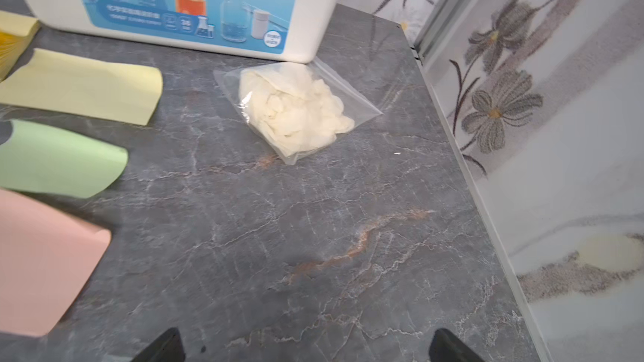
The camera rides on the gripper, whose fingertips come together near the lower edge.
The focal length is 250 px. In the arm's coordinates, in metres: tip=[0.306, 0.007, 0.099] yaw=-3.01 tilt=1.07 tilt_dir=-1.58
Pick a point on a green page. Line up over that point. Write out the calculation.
Green page: at (37, 160)
Where the gripper would land: (271, 360)
Gap right in the picture ≈ -0.182 m
Gap up in the picture ≈ 0.111 m
Picture right, in the arm's axes = (cos(yaw), sin(yaw)) = (cos(-3.01), sin(-3.01)) = (-0.991, -0.131)
Picture up, in the arm's axes = (-sin(yaw), cos(yaw)) = (0.131, -0.991)
Move = gap right × picture right + gap up × picture up = -0.182 × (-0.991, -0.131) + 0.111 × (0.131, -0.991) = (0.195, -0.086) m
New position = tip + move = (0.306, 0.007) + (0.195, -0.086) = (0.501, -0.079) m
Length of the move = √(0.195² + (-0.086)²) = 0.213 m
Lined up before the move (within 0.02 m)? 0.213 ≥ 0.02, so no
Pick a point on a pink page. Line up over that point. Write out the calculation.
Pink page: at (14, 261)
Where the gripper would land: (271, 360)
Gap right in the picture ≈ -0.162 m
Gap up in the picture ≈ 0.043 m
Picture right, in the arm's axes = (cos(yaw), sin(yaw)) = (cos(-3.01), sin(-3.01)) = (-0.991, -0.131)
Picture up, in the arm's axes = (-sin(yaw), cos(yaw)) = (0.131, -0.991)
Move = gap right × picture right + gap up × picture up = -0.162 × (-0.991, -0.131) + 0.043 × (0.131, -0.991) = (0.166, -0.021) m
New position = tip + move = (0.306, 0.007) + (0.166, -0.021) = (0.472, -0.014) m
Length of the move = √(0.166² + (-0.021)²) = 0.167 m
Lined up before the move (within 0.02 m)? 0.167 ≥ 0.02, so no
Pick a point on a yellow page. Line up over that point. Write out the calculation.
Yellow page: at (75, 86)
Where the gripper would land: (271, 360)
Gap right in the picture ≈ -0.192 m
Gap up in the picture ≈ 0.187 m
Picture right, in the arm's axes = (cos(yaw), sin(yaw)) = (cos(-3.01), sin(-3.01)) = (-0.991, -0.131)
Picture up, in the arm's axes = (-sin(yaw), cos(yaw)) = (0.131, -0.991)
Move = gap right × picture right + gap up × picture up = -0.192 × (-0.991, -0.131) + 0.187 × (0.131, -0.991) = (0.215, -0.160) m
New position = tip + move = (0.306, 0.007) + (0.215, -0.160) = (0.521, -0.153) m
Length of the move = √(0.215² + (-0.160)²) = 0.268 m
Lined up before the move (within 0.02 m)? 0.268 ≥ 0.02, so no
